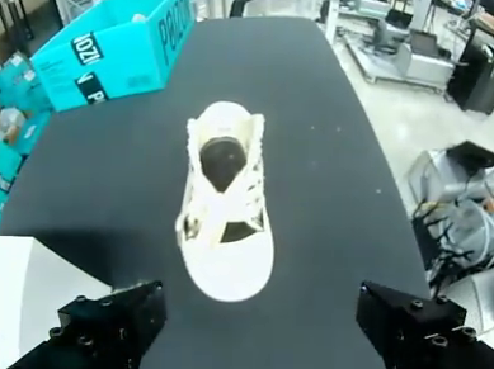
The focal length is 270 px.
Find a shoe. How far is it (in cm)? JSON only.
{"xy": [222, 223], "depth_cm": 24.7}
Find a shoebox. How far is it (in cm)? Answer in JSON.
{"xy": [116, 52], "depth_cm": 38.9}
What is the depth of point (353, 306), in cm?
26.7
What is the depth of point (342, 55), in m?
2.026
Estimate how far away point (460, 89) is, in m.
1.632
